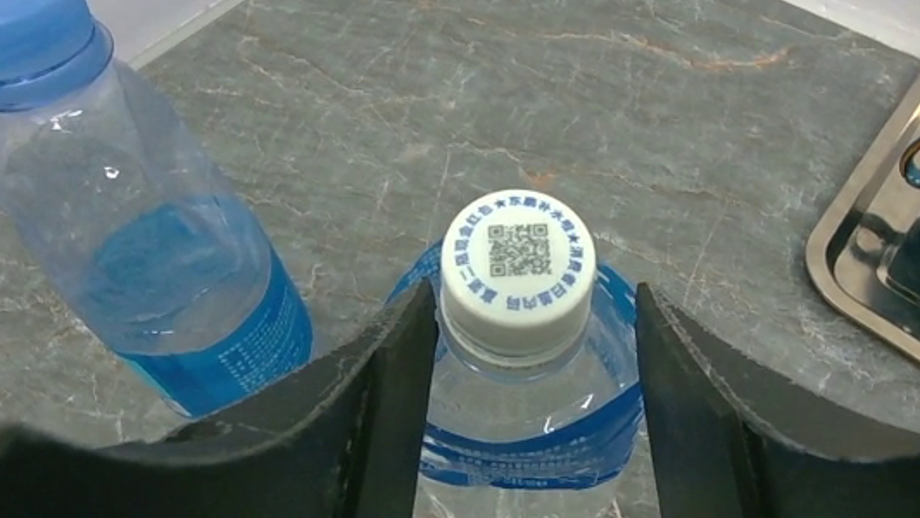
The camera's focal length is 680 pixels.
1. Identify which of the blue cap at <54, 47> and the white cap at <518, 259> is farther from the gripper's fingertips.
blue cap
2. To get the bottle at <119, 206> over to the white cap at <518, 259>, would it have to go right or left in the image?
right
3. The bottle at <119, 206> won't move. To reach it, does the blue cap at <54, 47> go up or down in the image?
down
